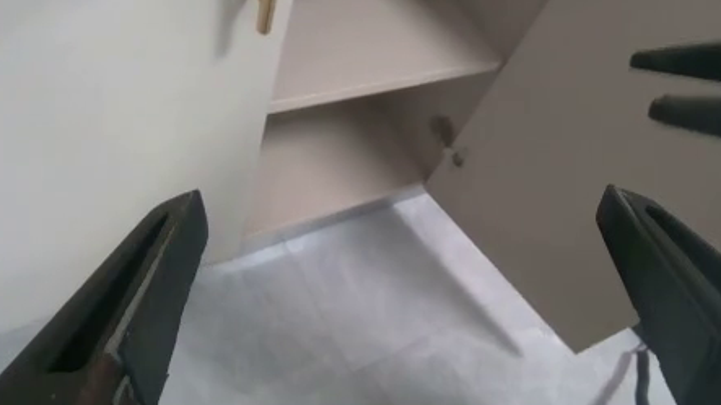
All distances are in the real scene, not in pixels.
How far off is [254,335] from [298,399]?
0.12 m

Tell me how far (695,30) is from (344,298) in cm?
64.4

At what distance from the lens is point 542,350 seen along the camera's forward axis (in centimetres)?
105.7

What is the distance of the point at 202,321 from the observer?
82.8 centimetres

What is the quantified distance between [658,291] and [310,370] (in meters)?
0.81

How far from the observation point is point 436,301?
1012 millimetres

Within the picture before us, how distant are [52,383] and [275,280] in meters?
0.84

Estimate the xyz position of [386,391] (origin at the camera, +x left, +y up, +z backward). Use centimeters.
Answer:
(-4.4, -31.9, -88.6)

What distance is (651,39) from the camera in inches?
26.32

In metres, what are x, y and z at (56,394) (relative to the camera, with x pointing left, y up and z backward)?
(0.043, -0.027, -0.075)

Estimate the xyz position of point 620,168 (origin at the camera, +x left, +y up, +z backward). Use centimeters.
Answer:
(-36.8, 4.8, -75.1)

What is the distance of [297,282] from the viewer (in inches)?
36.15

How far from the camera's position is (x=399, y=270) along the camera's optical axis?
101.2 cm

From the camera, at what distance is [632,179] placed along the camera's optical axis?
28.96 inches

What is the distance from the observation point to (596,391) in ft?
3.52

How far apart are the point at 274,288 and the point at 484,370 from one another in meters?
0.42

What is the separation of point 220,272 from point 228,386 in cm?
18.3

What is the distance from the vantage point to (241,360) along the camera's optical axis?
0.82 metres
